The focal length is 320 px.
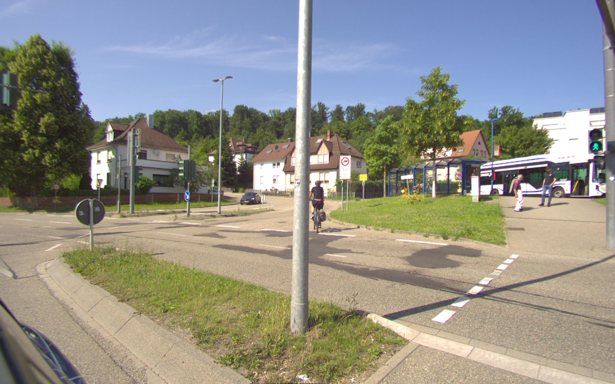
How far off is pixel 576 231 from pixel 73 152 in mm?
38695

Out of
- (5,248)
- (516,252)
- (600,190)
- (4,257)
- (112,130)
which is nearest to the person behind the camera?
(516,252)

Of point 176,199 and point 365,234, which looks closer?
point 365,234

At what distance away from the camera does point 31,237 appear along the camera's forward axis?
463 inches

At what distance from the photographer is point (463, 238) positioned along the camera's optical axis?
9253mm

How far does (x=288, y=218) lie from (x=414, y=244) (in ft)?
35.3

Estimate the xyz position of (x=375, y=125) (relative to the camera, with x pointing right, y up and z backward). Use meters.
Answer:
(6.75, 5.87, -29.43)

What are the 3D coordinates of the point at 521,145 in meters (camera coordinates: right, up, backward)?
(26.12, 5.31, -38.17)

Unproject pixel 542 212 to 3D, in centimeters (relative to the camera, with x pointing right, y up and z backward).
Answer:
(965, -86, -1288)

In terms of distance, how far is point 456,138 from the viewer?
19.4 meters

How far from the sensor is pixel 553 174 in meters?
15.2

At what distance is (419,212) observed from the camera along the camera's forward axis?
14433 mm

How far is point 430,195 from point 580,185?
32.1 feet

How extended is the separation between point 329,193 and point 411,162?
28.0m

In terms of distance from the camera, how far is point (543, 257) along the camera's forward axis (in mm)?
6808

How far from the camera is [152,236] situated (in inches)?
457

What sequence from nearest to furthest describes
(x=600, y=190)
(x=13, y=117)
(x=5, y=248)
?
(x=5, y=248)
(x=600, y=190)
(x=13, y=117)

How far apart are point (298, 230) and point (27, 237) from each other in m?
10.2

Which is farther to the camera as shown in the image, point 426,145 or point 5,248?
point 426,145

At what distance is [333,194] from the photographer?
50686mm

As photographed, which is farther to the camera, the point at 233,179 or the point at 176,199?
the point at 233,179

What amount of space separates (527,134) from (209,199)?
39598 mm

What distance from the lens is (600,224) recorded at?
393 inches
